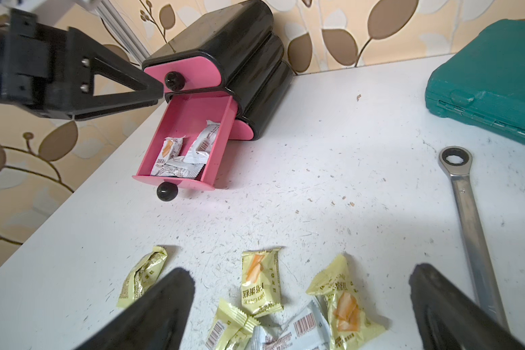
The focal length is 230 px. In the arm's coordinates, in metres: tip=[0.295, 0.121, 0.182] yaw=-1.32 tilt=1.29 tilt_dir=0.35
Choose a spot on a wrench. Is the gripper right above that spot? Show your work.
Wrench: at (486, 287)
Going straight down, the gripper lands at: (356, 347)
Gap right in the picture ≈ 0.123 m
Gap up in the picture ≈ 0.038 m
Picture right, in the arm's axes = (cos(yaw), sin(yaw)) = (cos(-1.32), sin(-1.32)) = (0.248, -0.969)
Picture up, in the arm's axes = (-sin(yaw), cos(yaw)) = (0.969, 0.248)
Move = gap right × picture right + gap up × picture up = 0.123 × (0.248, -0.969) + 0.038 × (0.969, 0.248) = (0.067, -0.110) m
Target = tip + move = (0.295, 0.121) + (0.067, -0.110) = (0.362, 0.011) m
Distance to move = √(0.067² + (-0.110)²) = 0.129 m
Lined up (within 0.02 m)? 0.129 ≥ 0.02, so no
